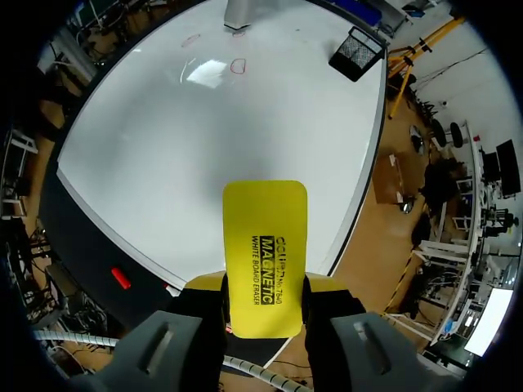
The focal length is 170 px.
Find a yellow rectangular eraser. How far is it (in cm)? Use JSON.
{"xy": [264, 211], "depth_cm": 9.2}
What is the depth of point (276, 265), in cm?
9.1
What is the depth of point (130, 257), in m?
0.187
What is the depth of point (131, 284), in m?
0.186
